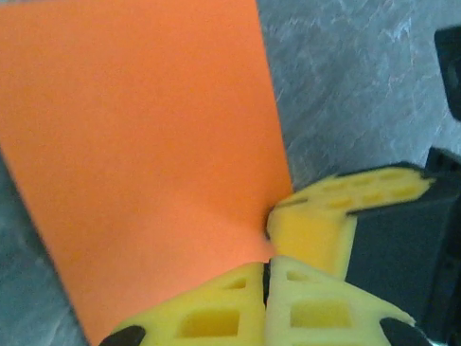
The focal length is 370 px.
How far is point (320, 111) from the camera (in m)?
0.175
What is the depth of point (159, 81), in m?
0.116
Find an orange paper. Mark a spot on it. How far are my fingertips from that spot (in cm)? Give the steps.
Where the fingertips would meet: pixel (273, 277), depth ≈ 9.4 cm
Orange paper: pixel (127, 102), depth ≈ 10.9 cm
Ahead = object depth - fingertip depth = 10.9 - 9.4 = 1.5 cm
Right of the fingertips ≈ -4.3 cm
Down from the fingertips ≈ -4.5 cm
Straight-line distance = √(ahead² + right² + down²) = √(1.5² + (-4.3)² + (-4.5)²) = 6.4 cm
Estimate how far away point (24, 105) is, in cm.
9.1
